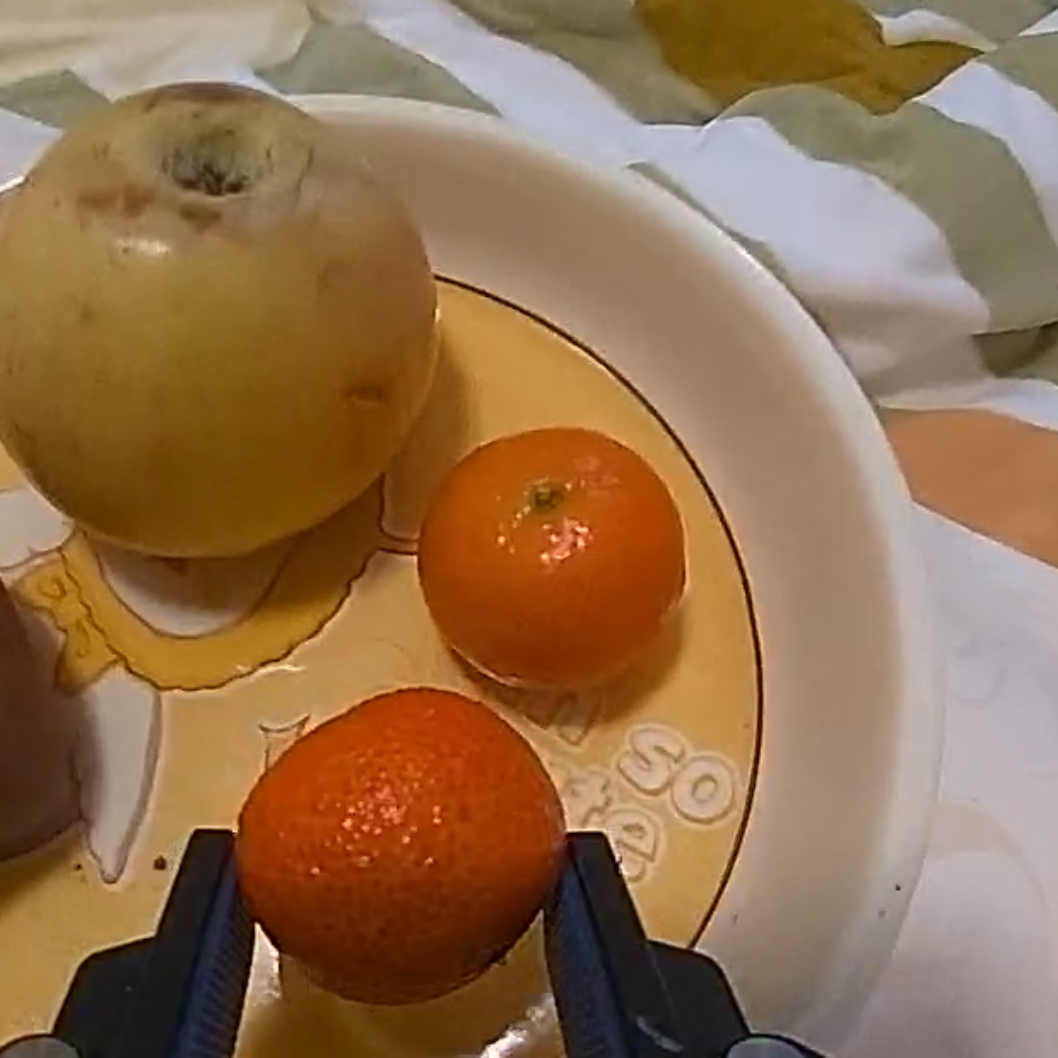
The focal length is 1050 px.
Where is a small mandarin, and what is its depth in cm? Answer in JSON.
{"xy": [546, 540], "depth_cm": 13.6}
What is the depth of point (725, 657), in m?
0.155
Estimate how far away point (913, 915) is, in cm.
14.3
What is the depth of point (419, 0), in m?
0.524
